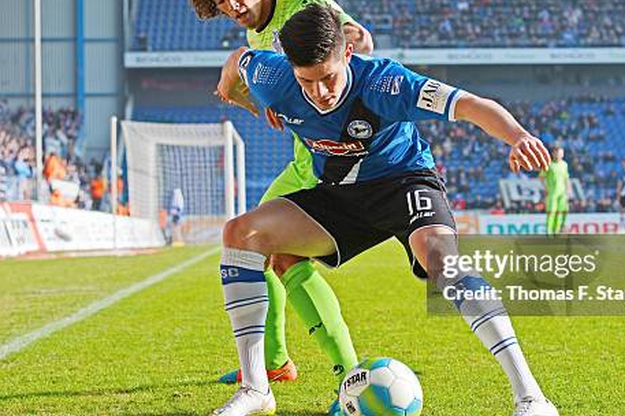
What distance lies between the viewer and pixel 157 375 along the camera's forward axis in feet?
17.2

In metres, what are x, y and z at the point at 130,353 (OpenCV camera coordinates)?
(-1.05, 0.84, 6.07)

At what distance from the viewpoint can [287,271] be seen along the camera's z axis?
4.56m

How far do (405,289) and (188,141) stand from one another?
16.3 m

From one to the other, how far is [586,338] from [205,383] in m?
2.62

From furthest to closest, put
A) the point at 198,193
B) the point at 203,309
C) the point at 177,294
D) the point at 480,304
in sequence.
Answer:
the point at 198,193, the point at 177,294, the point at 203,309, the point at 480,304

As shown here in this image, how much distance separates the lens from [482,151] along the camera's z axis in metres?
38.2

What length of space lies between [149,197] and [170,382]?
24049 mm

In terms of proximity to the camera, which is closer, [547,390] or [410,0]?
[547,390]

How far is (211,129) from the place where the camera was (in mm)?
26575

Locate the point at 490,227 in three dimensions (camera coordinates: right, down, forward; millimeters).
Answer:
(5137, 575, 29820)

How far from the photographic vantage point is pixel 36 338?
681 cm

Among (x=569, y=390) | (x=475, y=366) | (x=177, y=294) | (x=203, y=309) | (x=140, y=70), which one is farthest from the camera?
(x=140, y=70)

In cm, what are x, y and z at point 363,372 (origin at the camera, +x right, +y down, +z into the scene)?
(18, 60, 378)

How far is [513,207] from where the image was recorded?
35121 mm

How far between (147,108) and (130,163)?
15122 mm

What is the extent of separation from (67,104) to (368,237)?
1445 inches

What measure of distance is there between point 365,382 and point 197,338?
10.7ft

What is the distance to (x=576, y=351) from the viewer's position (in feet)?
19.1

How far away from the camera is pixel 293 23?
11.8ft

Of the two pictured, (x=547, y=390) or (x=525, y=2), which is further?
(x=525, y=2)

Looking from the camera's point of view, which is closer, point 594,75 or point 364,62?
point 364,62

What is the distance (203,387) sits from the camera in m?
4.86
